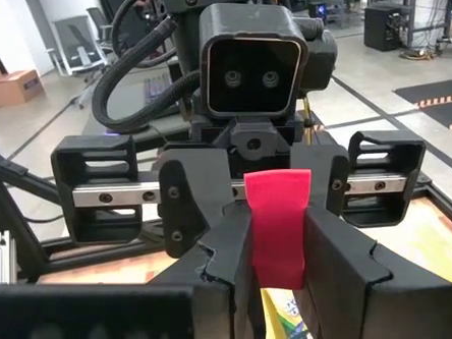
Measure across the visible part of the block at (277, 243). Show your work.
Real size ≈ 3.8 cm
Endpoints: (277, 169), (277, 287)
Size in the image = 287 - 169 = 118 px
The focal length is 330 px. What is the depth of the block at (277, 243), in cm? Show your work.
Depth = focal length · real size / size in the image = 330 · 3.8 / 118 = 10.6 cm
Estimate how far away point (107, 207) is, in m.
0.164
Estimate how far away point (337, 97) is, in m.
3.458
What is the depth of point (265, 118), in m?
0.175
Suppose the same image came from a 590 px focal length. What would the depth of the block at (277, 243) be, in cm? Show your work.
Depth = focal length · real size / size in the image = 590 · 3.8 / 118 = 19.0 cm
